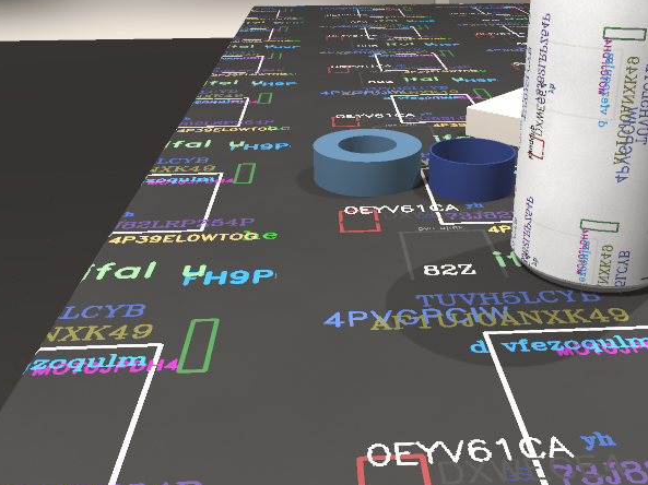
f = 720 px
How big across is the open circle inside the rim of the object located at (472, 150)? 43mm
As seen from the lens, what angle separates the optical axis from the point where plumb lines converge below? 65°
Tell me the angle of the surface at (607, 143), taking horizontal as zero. 90°
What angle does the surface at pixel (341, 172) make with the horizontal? 90°
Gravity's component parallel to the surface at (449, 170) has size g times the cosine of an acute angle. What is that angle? 0°
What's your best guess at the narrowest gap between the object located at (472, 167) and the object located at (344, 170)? 5mm
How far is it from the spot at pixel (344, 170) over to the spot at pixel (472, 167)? 65mm
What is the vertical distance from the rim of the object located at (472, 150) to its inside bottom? 15mm
